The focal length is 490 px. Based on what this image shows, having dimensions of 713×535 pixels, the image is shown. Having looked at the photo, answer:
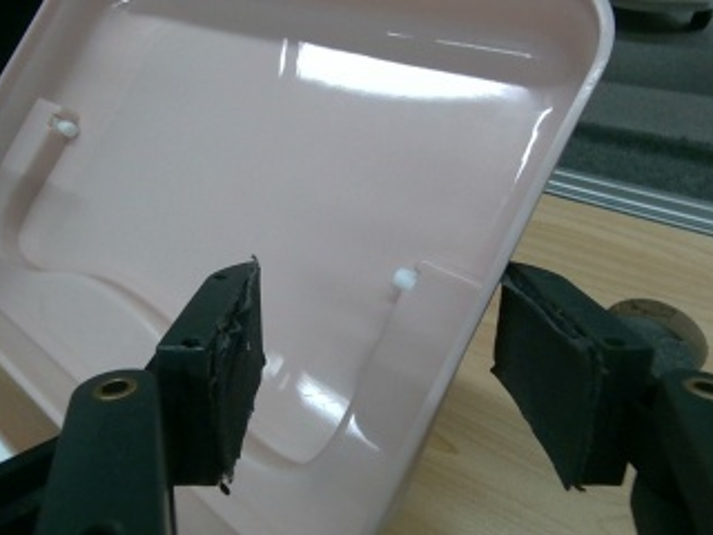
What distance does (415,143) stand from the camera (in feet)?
0.50

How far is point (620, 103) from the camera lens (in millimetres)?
1293

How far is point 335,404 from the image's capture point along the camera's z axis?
0.446 ft

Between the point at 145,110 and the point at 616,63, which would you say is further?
the point at 616,63

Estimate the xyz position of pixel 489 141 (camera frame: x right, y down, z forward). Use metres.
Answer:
(0.037, -0.036, 0.138)

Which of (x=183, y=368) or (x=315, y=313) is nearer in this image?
(x=183, y=368)

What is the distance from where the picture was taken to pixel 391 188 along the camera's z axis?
15.1 cm

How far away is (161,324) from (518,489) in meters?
0.17

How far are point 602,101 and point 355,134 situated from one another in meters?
1.39

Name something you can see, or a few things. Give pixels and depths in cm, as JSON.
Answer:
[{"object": "lid", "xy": [295, 146], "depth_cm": 17.0}, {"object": "white peg", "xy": [404, 277], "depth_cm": 13.6}]

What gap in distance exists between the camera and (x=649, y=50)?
142.4cm

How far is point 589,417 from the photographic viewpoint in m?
0.07

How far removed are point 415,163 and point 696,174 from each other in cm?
121.0

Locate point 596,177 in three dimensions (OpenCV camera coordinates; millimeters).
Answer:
(555, -210, 1141)

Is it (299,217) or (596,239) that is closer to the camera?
(299,217)

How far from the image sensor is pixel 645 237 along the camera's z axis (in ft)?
0.97

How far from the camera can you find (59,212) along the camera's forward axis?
0.20m

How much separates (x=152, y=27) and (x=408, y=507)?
24.0 cm
